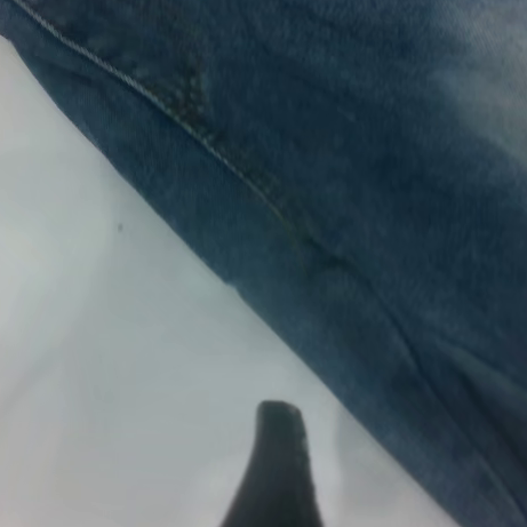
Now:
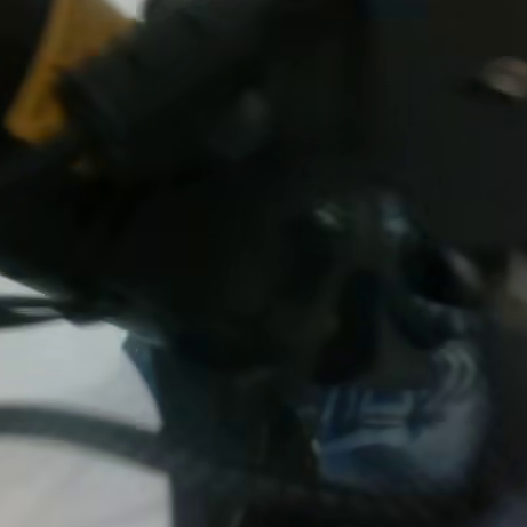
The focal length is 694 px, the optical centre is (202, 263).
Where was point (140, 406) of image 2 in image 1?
out of view
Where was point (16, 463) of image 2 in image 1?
out of view
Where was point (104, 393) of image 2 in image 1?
out of view
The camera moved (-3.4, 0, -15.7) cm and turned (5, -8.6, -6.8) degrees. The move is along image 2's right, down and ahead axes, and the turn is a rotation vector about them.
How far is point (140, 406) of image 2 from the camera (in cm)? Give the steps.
In image 1: out of view, so can't triangulate
Depth by eye: about 44.5 cm
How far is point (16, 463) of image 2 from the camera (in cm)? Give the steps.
In image 1: out of view, so can't triangulate
Depth by eye: about 46.1 cm
